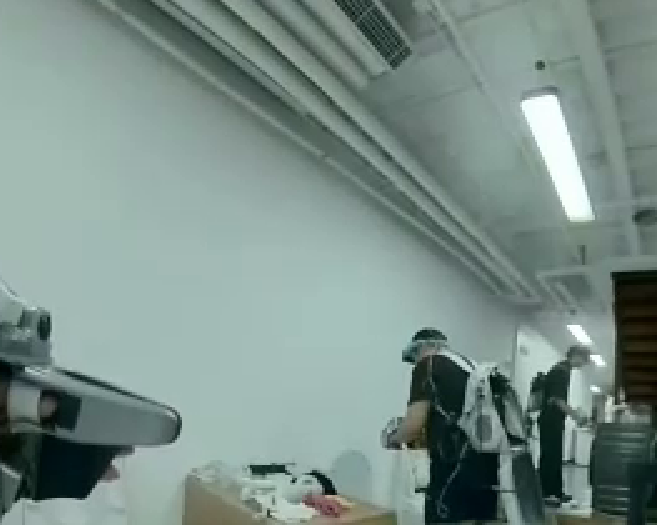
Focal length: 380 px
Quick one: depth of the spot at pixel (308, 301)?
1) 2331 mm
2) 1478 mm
1
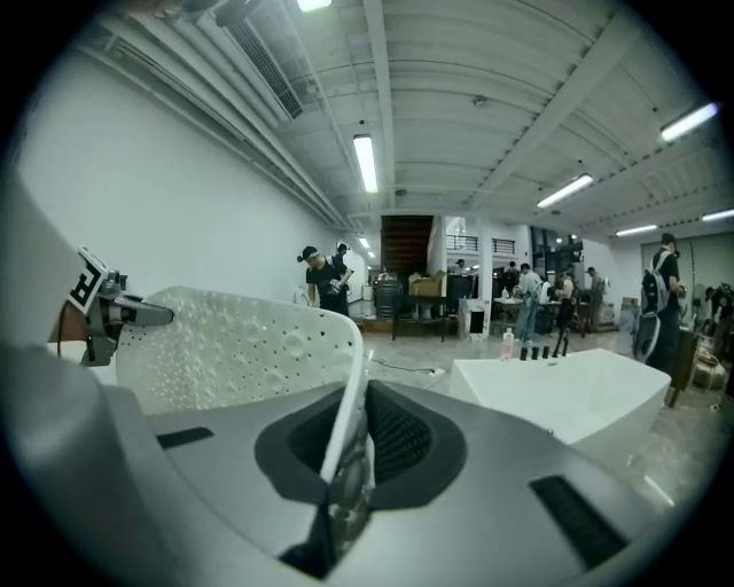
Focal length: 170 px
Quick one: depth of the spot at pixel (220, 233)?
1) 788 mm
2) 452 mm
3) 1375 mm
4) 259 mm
3
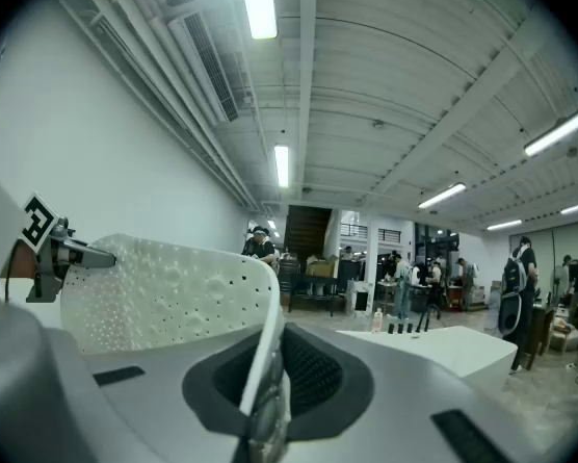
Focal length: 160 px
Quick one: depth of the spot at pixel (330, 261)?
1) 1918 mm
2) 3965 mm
2
